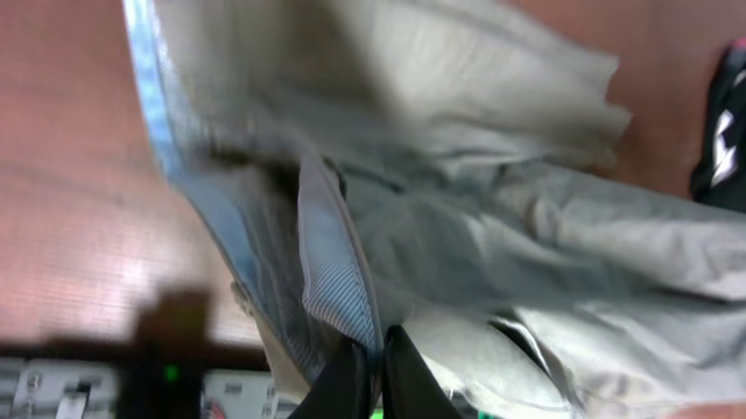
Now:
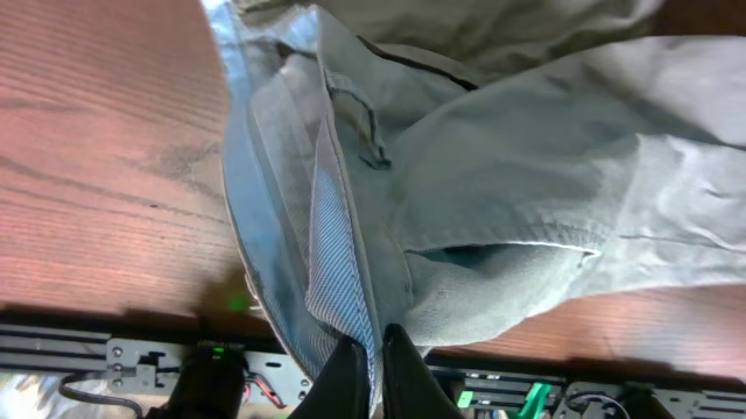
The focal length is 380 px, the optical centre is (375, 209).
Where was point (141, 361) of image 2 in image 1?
[67, 392]
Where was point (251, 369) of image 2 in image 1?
[207, 396]
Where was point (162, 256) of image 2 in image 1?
[116, 261]
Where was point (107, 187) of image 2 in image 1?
[69, 178]
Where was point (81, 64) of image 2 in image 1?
[76, 51]
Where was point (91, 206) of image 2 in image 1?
[42, 198]
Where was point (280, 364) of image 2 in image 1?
[241, 389]
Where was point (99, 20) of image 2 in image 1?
[108, 17]
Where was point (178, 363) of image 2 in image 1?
[115, 394]
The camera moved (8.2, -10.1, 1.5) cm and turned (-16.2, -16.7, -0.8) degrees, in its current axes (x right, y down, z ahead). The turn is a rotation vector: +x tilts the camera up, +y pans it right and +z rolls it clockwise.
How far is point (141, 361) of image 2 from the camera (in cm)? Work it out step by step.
In image 1: (67, 392)
Lens distortion: small
Corrected for the turn = (67, 392) rotated by (16.2, 16.7, 0.8) degrees = (233, 252)
Parallax in y = 252 − 361 = -109 px
Pixels from centre = 252 − 209 = 43 px
Depth = (focal length × move down − pixels from centre × move ahead) / parallax = (380 × (-10.1) − 43 × 1.5) / (-109) = (-3838 − 64.5) / (-109) = -3902.5 / (-109) = 35.8 cm
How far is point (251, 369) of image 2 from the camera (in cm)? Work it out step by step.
In image 1: (207, 396)
Lens distortion: small
Corrected for the turn = (207, 396) rotated by (16.2, 16.7, 0.8) degrees = (335, 266)
Parallax in y = 266 − 369 = -103 px
Pixels from centre = 266 − 209 = 57 px
Depth = (focal length × move down − pixels from centre × move ahead) / parallax = (380 × (-10.1) − 57 × 1.5) / (-103) = (-3838 − 85.5) / (-103) = -3923.5 / (-103) = 38.1 cm
